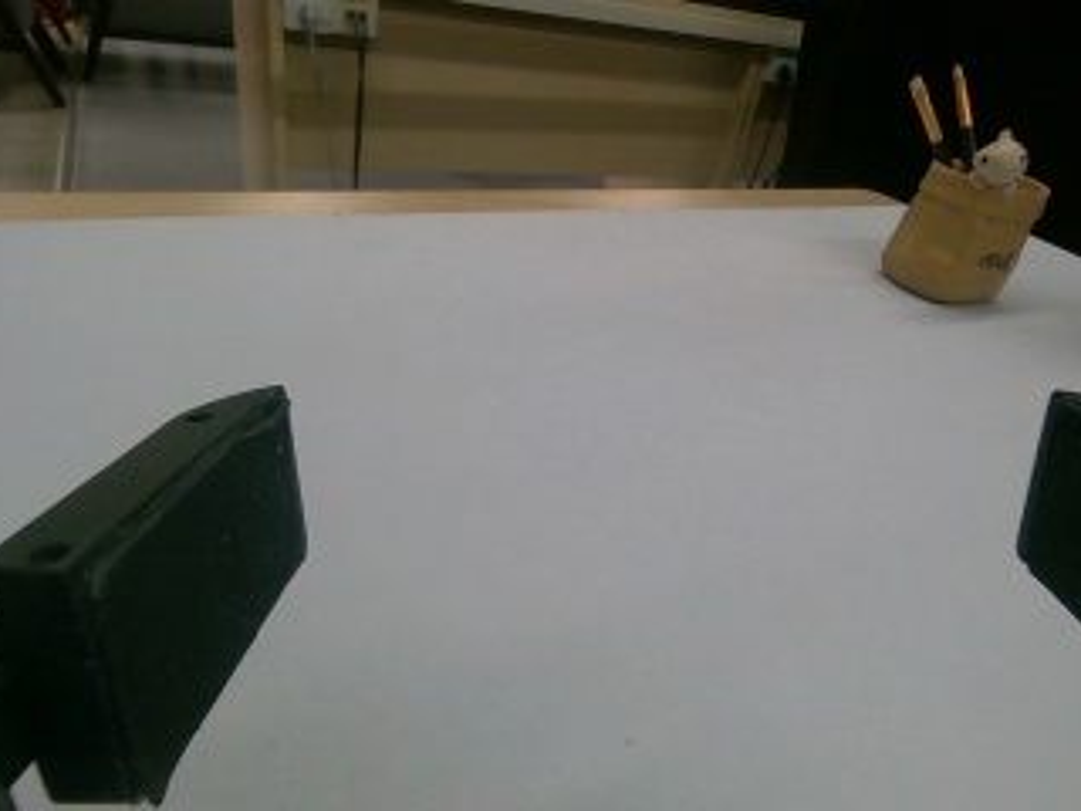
> Should the camera swing right or left to carry the tan holder @ (961, 238) away from the centre of the view?
Left.
> Suppose I mirror this picture across its vertical axis. Would the tan holder @ (961, 238) then appear on the right or left?
Left.
